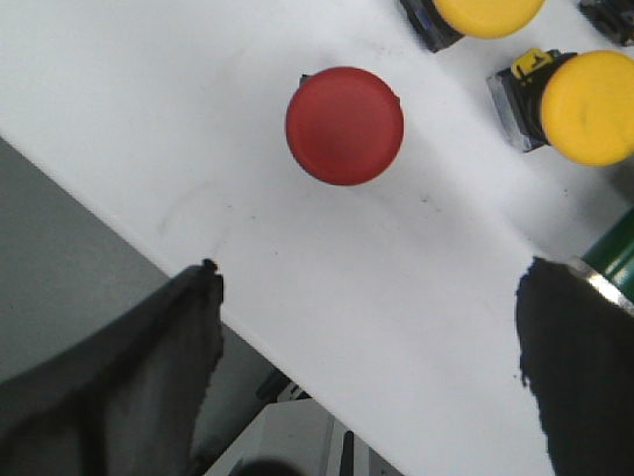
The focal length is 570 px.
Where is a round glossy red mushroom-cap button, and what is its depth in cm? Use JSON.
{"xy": [343, 123], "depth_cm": 18.3}
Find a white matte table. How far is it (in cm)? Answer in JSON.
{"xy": [176, 56], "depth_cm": 24.7}
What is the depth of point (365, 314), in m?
0.27
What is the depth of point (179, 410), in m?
0.10
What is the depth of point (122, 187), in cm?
25.4
